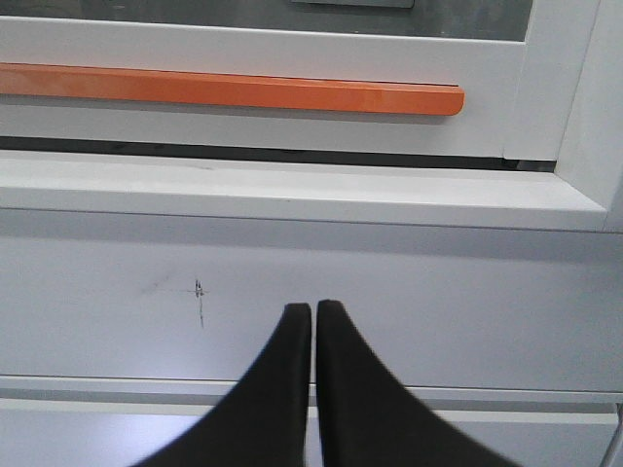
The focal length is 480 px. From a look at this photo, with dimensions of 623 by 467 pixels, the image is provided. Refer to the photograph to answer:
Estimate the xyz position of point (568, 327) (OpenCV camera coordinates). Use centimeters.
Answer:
(21.0, 9.1, 39.7)

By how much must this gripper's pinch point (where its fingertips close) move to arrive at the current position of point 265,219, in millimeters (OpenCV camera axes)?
(-35, -29, 234)

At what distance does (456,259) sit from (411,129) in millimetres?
113

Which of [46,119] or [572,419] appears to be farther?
[572,419]

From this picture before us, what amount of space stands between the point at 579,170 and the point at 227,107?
282mm

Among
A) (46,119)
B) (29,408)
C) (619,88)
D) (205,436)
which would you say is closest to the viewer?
(205,436)

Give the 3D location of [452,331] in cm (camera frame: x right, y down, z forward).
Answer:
(11.6, 9.5, 40.2)

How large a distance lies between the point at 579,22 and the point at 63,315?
1.542 feet

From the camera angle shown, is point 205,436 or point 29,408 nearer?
point 205,436

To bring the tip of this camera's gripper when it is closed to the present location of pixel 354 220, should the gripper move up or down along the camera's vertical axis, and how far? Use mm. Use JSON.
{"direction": "up", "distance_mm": 28}

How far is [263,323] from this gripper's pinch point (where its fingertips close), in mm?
283

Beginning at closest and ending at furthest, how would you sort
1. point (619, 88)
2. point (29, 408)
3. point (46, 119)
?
point (619, 88)
point (46, 119)
point (29, 408)

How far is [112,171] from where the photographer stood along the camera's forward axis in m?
0.370

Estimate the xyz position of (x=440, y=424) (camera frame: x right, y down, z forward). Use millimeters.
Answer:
(18, 29, 68)

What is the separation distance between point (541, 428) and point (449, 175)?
254 millimetres

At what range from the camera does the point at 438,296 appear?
0.386 meters

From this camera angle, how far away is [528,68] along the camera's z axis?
38.2 cm

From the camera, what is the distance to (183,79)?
0.367m

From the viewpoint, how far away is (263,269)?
378 mm

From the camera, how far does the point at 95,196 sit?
1.115ft

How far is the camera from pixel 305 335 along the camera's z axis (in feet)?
0.319

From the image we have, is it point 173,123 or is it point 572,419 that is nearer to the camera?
point 173,123

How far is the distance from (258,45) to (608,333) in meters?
0.369

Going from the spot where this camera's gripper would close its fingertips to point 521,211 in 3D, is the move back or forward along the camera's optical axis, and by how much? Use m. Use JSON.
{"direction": "forward", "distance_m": 0.216}

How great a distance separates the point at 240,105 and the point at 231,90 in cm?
1.3

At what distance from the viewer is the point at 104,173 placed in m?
0.366

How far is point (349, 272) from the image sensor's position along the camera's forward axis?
0.378m
